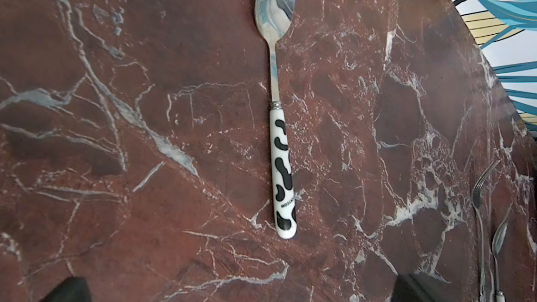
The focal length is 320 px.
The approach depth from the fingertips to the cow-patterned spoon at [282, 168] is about 11.5 centimeters.
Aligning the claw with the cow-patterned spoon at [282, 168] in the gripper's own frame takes 2.9 centimeters right and 4.6 centimeters down.
